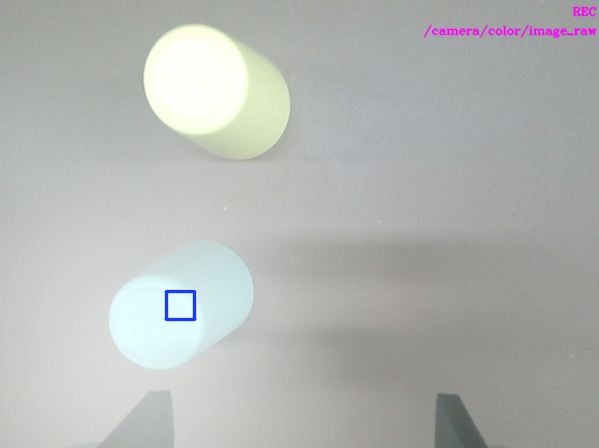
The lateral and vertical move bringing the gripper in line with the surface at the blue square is 0.076 meters left and 0.015 meters up.
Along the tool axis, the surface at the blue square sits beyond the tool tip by 0.087 meters.
